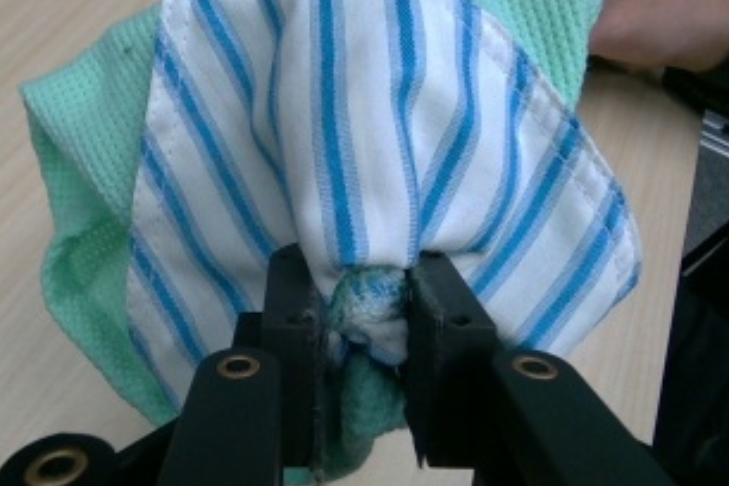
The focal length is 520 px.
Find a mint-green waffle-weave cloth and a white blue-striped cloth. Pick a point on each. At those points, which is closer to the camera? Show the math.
Mint-green waffle-weave cloth: pixel (86, 101), depth ≈ 12.3 cm
White blue-striped cloth: pixel (363, 134), depth ≈ 9.0 cm
Compare the depths: 9.0 < 12.3
Closer: white blue-striped cloth
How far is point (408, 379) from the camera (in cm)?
9.1
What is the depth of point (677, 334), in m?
0.378
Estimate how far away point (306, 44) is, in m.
0.093
